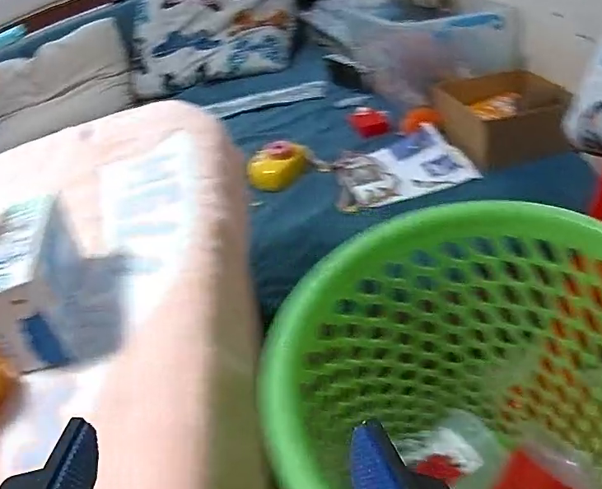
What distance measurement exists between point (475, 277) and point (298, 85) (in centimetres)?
123.8

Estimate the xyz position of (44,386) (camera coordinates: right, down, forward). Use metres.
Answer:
(-0.146, 0.081, 0.257)

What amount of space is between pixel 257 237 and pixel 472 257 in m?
0.569

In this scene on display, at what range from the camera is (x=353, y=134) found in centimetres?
112.5

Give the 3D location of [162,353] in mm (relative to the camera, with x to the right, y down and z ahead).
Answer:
(-75, 59, 266)

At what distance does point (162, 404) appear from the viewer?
23.7 centimetres

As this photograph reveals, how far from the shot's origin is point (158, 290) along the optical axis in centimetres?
31.3

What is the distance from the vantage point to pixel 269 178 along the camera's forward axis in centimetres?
99.3

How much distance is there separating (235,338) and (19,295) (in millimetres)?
129

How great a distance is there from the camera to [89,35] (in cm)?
169.1

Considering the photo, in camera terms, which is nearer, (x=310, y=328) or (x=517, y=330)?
(x=310, y=328)

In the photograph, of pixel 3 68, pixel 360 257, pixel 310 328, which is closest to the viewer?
pixel 310 328

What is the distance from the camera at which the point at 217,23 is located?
170.0 centimetres

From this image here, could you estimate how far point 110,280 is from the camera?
1.087ft

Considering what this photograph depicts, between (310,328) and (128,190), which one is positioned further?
(128,190)

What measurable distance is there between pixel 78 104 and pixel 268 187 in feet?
3.490

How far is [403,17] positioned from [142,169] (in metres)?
1.087

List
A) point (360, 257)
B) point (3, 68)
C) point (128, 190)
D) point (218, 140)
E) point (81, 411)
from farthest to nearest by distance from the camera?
point (3, 68) > point (218, 140) > point (128, 190) > point (360, 257) > point (81, 411)

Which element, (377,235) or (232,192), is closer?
(377,235)

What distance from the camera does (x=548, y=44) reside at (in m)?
0.933

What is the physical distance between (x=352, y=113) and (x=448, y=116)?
29.3cm

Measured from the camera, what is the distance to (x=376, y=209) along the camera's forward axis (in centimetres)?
88.0

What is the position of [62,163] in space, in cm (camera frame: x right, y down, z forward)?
(-26.6, -9.8, 52.6)
